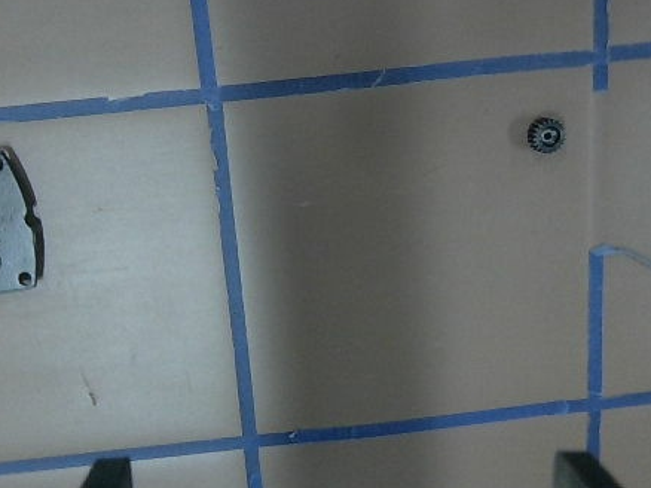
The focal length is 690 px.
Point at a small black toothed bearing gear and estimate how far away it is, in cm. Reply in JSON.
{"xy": [546, 133], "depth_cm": 43.4}
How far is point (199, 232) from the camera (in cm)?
44.3
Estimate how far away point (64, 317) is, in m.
0.45
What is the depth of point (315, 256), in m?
0.45
